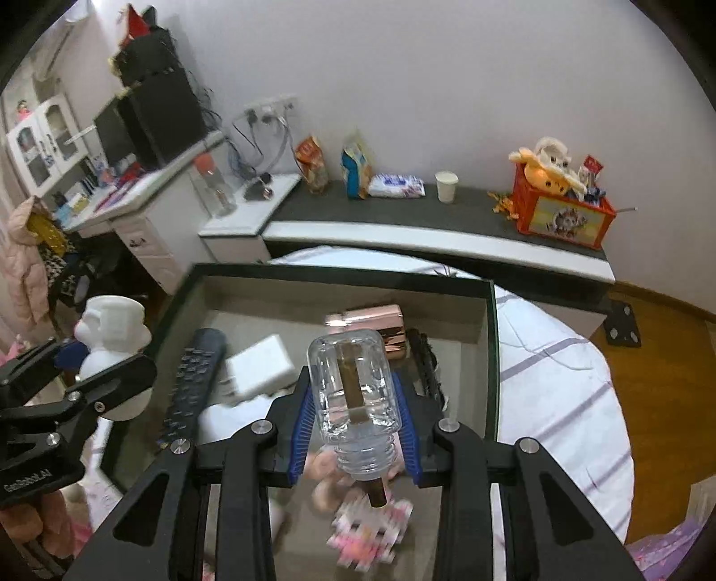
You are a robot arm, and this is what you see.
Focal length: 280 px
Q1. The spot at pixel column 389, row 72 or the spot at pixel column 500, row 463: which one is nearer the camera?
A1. spot at pixel column 500, row 463

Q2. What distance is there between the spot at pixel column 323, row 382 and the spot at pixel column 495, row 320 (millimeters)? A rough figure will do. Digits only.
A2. 120

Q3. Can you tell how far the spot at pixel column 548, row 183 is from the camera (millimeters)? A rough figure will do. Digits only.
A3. 551

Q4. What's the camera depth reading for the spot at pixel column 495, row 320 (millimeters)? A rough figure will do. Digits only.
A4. 163

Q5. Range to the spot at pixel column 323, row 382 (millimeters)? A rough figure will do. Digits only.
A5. 107

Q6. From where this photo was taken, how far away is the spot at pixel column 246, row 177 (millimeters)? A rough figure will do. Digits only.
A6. 1086

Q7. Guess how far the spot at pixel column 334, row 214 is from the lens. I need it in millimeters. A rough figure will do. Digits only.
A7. 888

